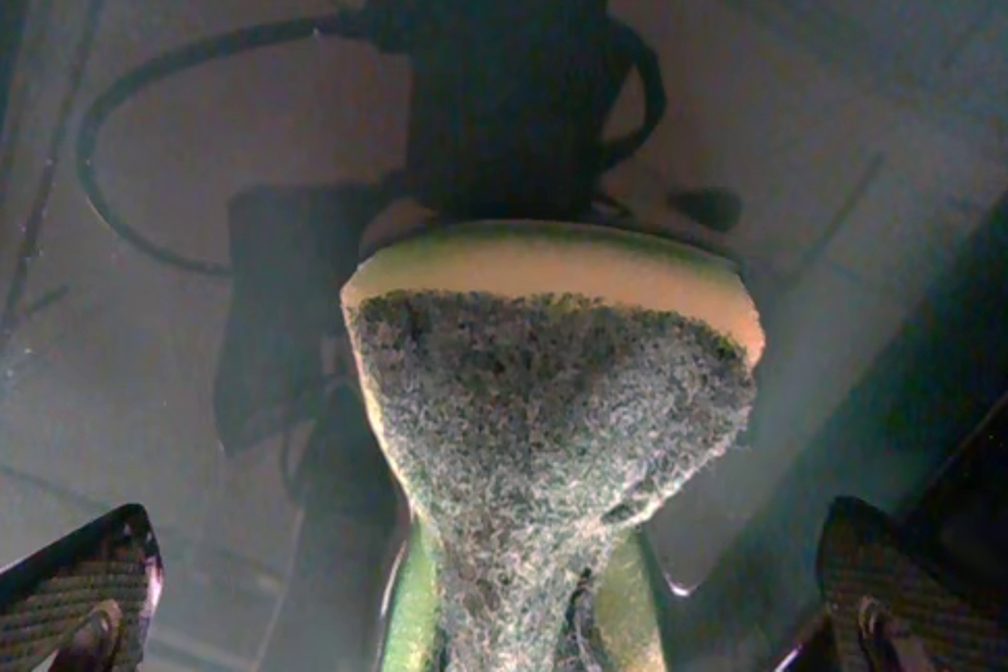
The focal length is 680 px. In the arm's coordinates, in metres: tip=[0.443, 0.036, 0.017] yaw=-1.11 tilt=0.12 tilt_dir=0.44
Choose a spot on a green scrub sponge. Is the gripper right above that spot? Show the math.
Green scrub sponge: pixel (544, 403)
Going straight down, the gripper lands at: (486, 538)
Gap right in the image ≈ 0.007 m
Gap up in the image ≈ 0.023 m
Image right, in the arm's axes = (cos(yaw), sin(yaw)) = (cos(-1.11), sin(-1.11)) = (0.445, -0.896)
Image up, in the arm's axes = (-sin(yaw), cos(yaw)) = (0.896, 0.445)
Move = gap right · image right + gap up · image up = 0.007 · (0.445, -0.896) + 0.023 · (0.896, 0.445) = (0.024, 0.004) m
Goal = tip + move = (0.443, 0.036) + (0.024, 0.004) = (0.467, 0.040) m
Length of the move = √(0.024² + 0.004²) = 0.024 m
Lined up (within 0.02 m)? 0.024 ≥ 0.02, so no
